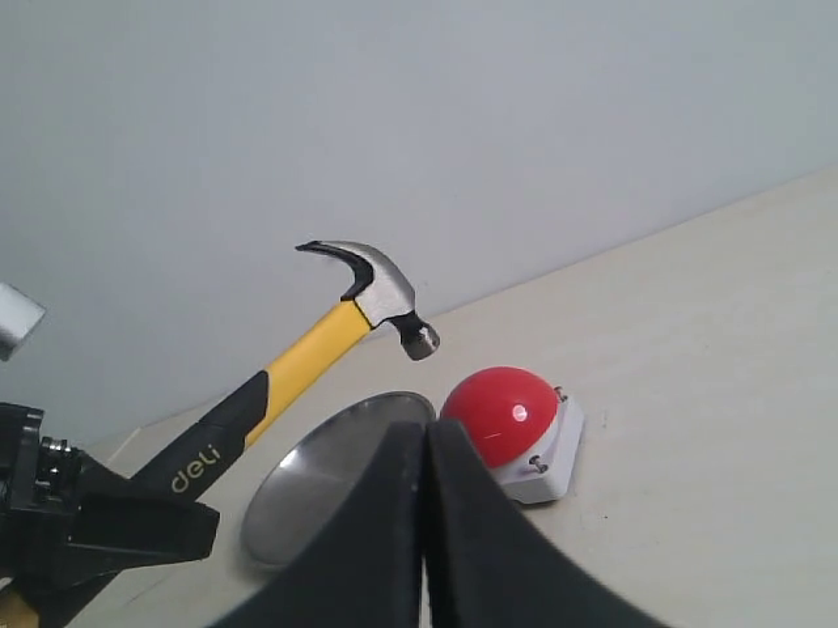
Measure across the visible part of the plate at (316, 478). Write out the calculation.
True span ≈ 19.4 cm
Edges: (247, 549), (407, 391)
Apparent span = √((407 - 247)² + (549 - 391)²) = 225 px
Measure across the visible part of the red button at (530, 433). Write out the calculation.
True span ≈ 9.4 cm
Edges: (478, 370), (570, 481)
Apparent span = √((570 - 478)² + (481 - 370)²) = 144 px
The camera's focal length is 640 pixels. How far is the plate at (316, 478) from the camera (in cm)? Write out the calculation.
Distance from the camera = focal length · true span / apparent span = 640 · 19.4 / 225 = 55.2 cm
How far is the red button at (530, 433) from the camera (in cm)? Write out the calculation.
Distance from the camera = focal length · true span / apparent span = 640 · 9.4 / 144 = 41.8 cm
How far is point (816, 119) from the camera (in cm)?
56.4
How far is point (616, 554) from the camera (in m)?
0.365
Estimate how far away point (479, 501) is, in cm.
8.7
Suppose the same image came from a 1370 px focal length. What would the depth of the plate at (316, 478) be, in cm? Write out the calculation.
Distance from the camera = focal length · true span / apparent span = 1370 · 19.4 / 225 = 118.1 cm
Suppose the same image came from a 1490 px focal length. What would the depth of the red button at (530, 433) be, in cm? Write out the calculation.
Distance from the camera = focal length · true span / apparent span = 1490 · 9.4 / 144 = 97.3 cm
